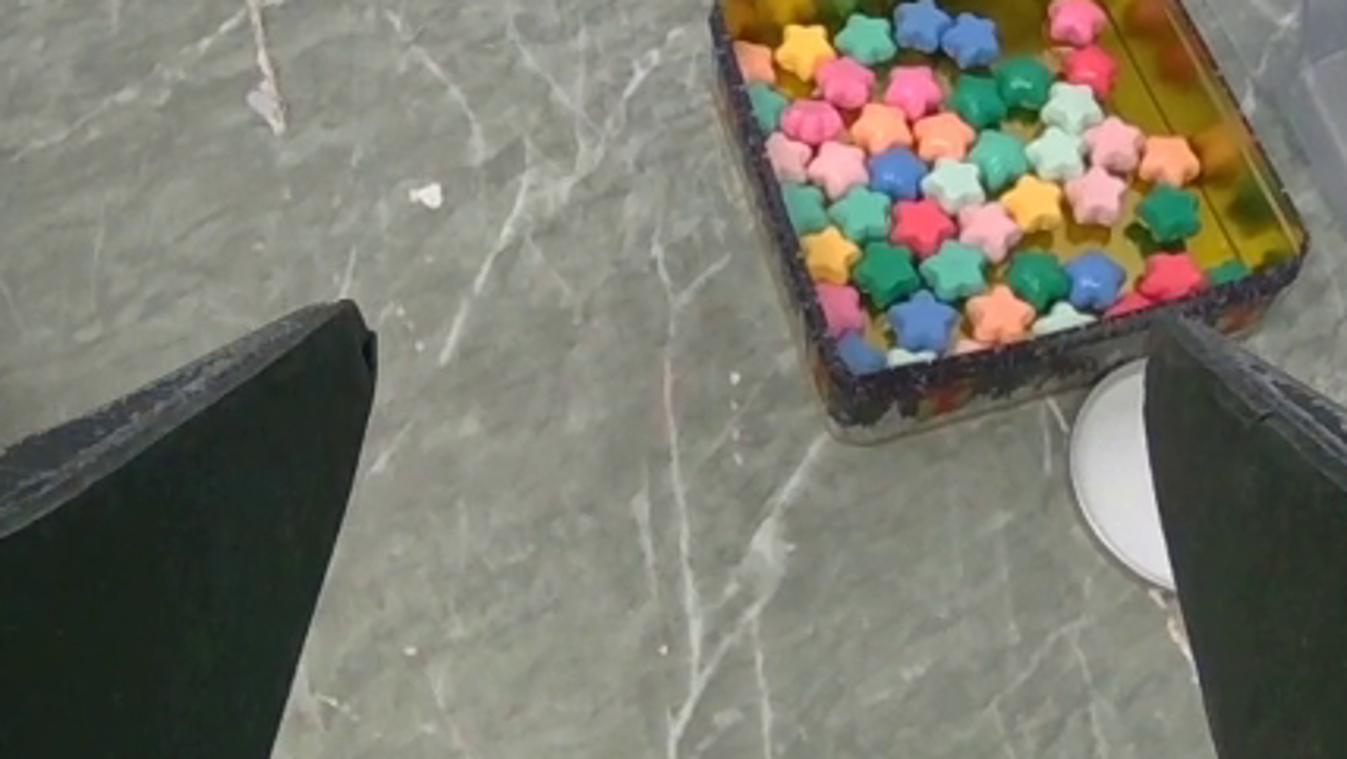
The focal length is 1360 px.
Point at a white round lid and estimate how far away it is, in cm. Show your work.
Pixel: (1109, 458)
Edges: (1102, 380), (1127, 567)
Size in pixels = √((1127 - 1102)² + (567 - 380)²) = 189 px
Actual size ≈ 6.5 cm
Distance from the camera = focal length · actual size / size in pixels = 1360 · 6.5 / 189 = 46.8 cm
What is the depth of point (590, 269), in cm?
49.8
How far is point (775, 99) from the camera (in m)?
0.522
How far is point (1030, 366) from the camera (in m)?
0.452
